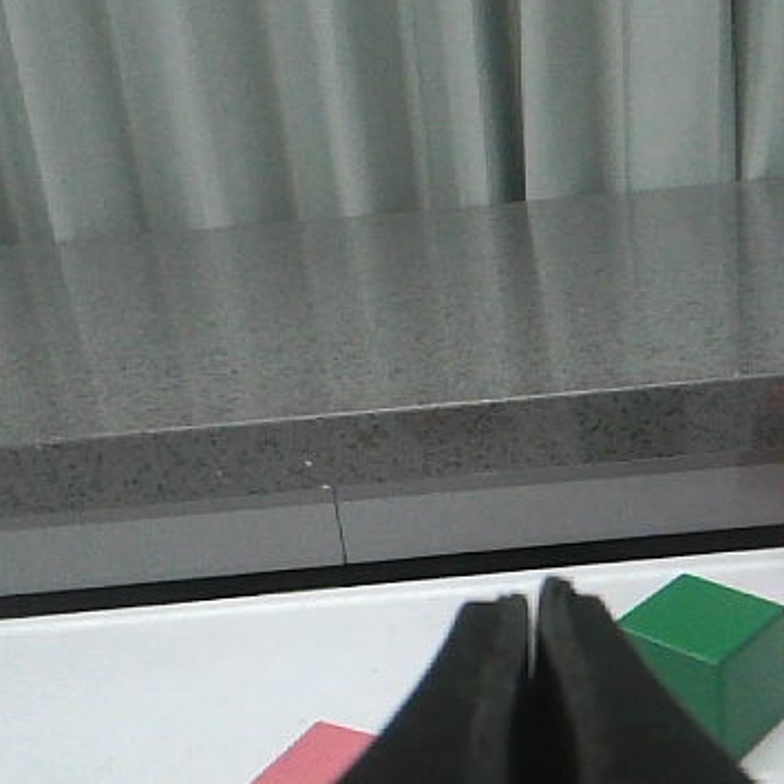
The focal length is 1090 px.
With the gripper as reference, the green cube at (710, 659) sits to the right.
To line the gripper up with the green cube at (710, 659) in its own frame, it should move 68 mm right and 144 mm down.
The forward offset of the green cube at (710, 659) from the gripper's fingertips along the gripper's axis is 236 mm.
